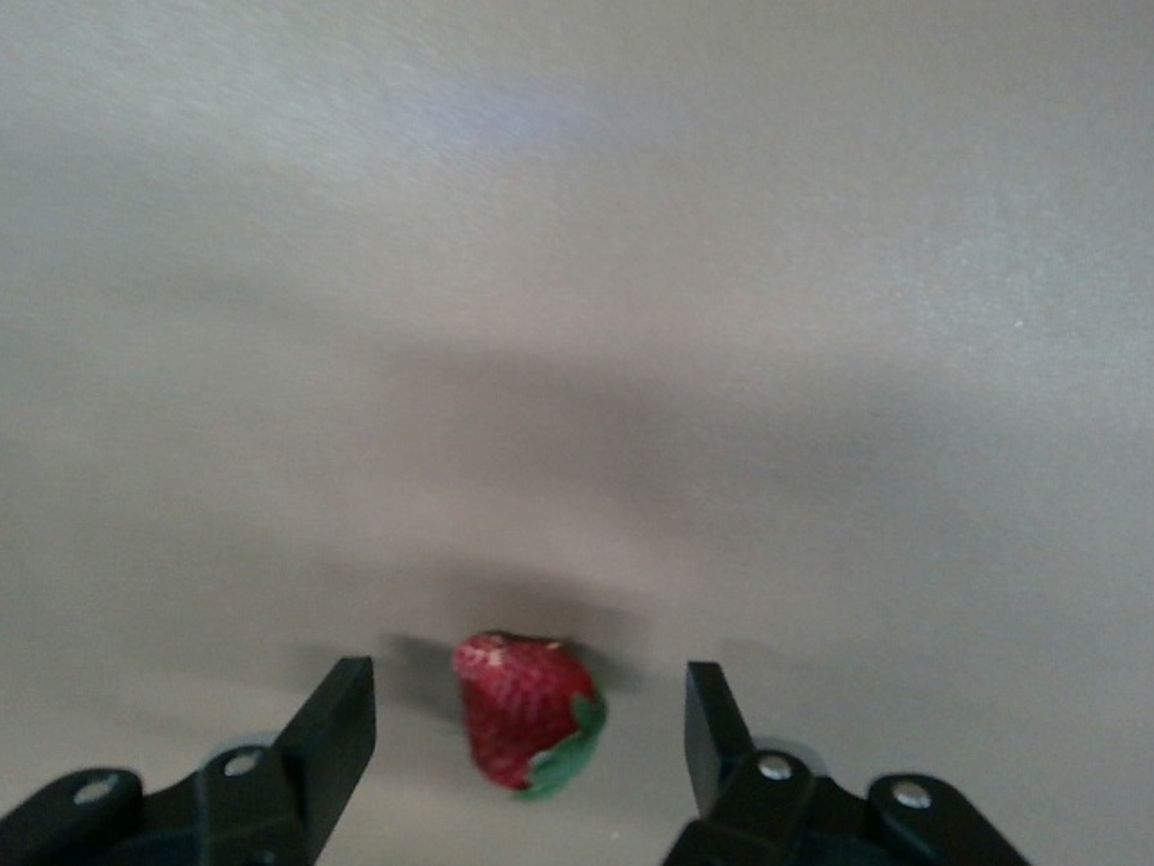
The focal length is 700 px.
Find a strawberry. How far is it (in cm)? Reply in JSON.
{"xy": [534, 704], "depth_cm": 15.0}
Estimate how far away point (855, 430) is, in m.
0.160
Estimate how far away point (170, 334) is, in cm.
14.9
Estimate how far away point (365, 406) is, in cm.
15.4
